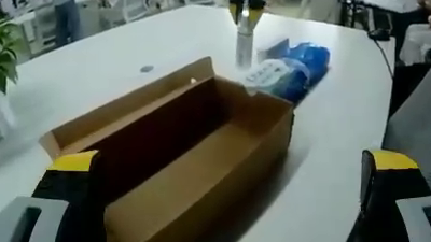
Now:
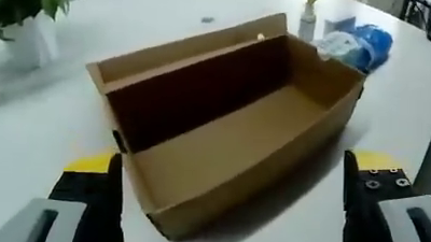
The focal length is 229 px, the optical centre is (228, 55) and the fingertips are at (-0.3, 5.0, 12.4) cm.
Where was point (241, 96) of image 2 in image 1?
[185, 139]
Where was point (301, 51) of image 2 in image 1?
[229, 90]
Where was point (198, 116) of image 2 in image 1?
[149, 168]
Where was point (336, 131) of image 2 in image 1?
[279, 157]
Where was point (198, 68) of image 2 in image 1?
[141, 122]
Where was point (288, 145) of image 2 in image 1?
[223, 181]
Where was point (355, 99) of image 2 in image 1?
[289, 126]
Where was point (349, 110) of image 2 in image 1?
[286, 136]
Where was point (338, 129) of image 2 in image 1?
[281, 155]
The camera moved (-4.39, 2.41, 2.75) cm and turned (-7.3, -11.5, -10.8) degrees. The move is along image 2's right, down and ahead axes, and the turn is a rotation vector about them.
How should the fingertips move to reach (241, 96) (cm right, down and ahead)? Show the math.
In image 1: (185, 139)
Lens distortion: too large to triangulate
Estimated depth ≈ 35.1 cm
Right of the camera = (x − centre x) × depth / focal length = (241 − 228) × 35.1 / 229 = 2.0 cm
Down from the camera = (y − centre y) × depth / focal length = (96 − 55) × 35.1 / 229 = 6.3 cm
From the fingertips = (right, down, depth) − fingertips = (2.0, 6.3, 35.1) − (-0.3, 5.0, 12.4) = (2.3, 1.3, 22.7) cm
Is that point where the fingertips would close? no
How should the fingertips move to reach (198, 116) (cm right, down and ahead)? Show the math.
In image 1: (149, 168)
Lens distortion: too large to triangulate
Estimated depth ≈ 31.1 cm
Right of the camera ≈ -4.2 cm
Down from the camera ≈ 8.6 cm
From the fingertips = (right, down, depth) − fingertips = (-4.2, 8.6, 31.1) − (-0.3, 5.0, 12.4) = (-3.9, 3.6, 18.7) cm
Is that point where the fingertips would close? no
